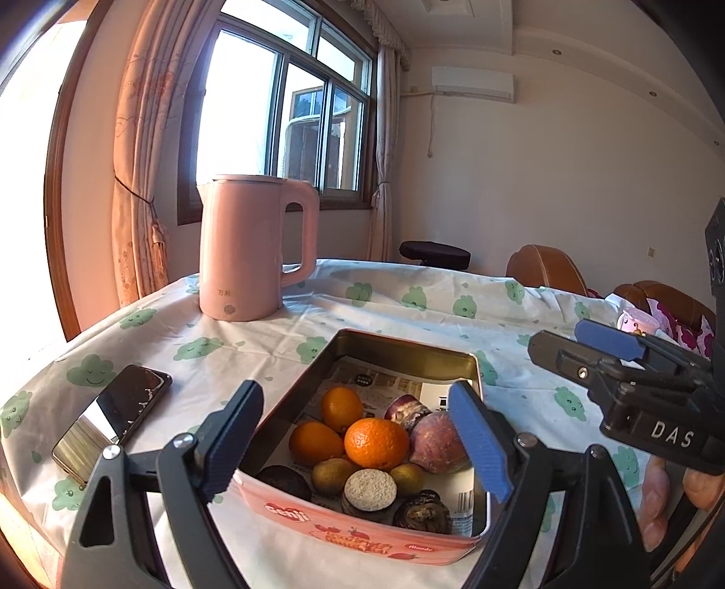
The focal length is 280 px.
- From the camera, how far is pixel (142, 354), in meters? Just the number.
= 0.269
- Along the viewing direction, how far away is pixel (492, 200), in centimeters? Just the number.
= 218.2
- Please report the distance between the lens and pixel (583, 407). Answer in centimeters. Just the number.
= 23.7
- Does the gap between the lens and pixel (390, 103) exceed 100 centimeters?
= Yes.
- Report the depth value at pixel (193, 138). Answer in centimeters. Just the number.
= 81.7
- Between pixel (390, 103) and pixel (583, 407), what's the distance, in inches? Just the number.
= 101.0
